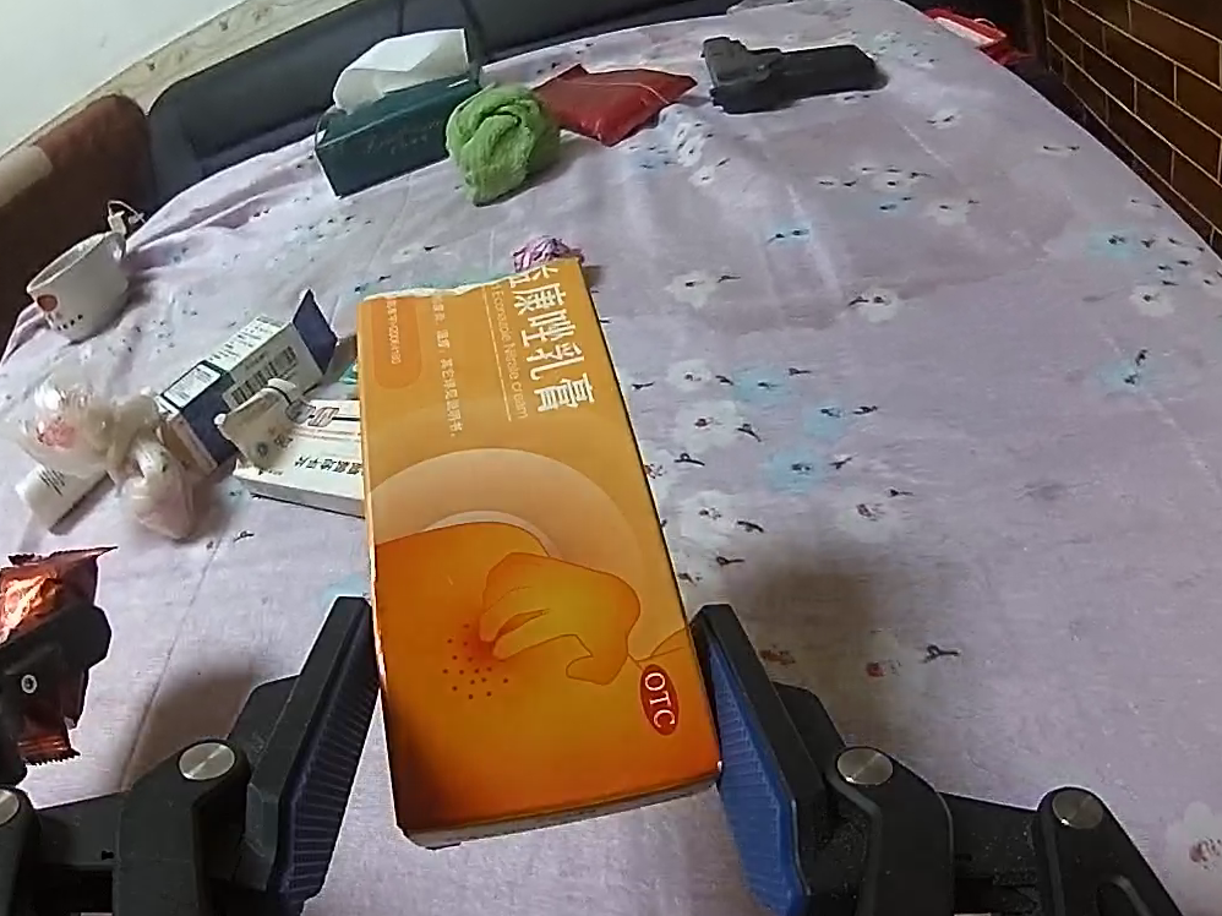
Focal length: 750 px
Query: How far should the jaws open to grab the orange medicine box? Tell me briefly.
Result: Approximately 45 mm.
